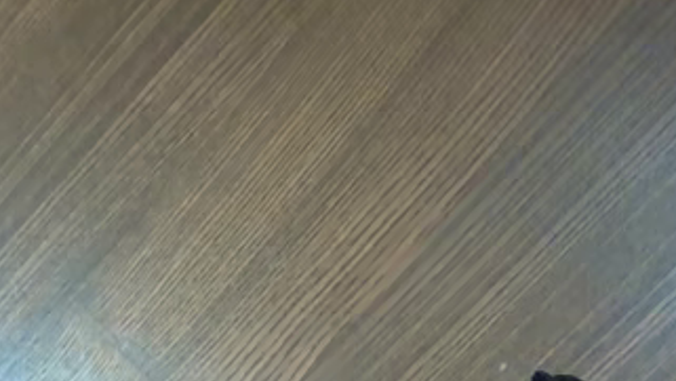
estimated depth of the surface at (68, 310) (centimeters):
31
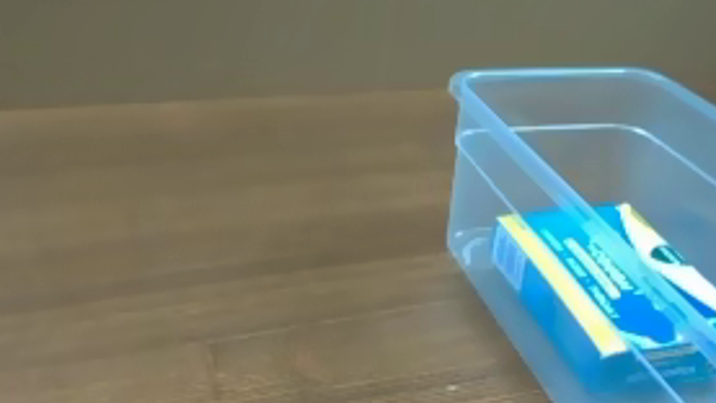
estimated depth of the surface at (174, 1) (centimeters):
57
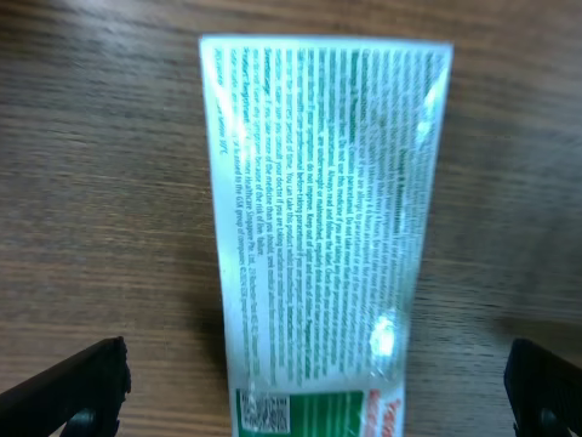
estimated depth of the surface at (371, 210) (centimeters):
9
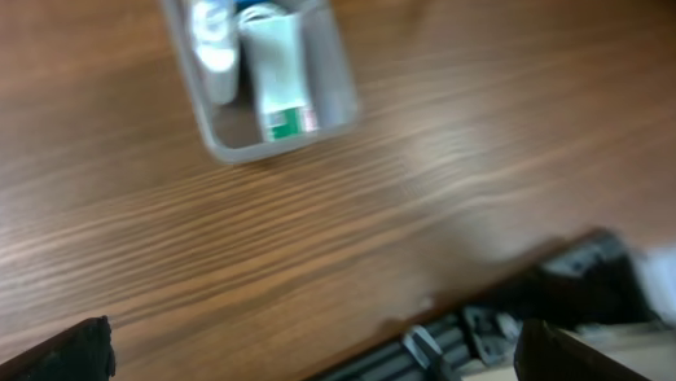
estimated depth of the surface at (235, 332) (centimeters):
40
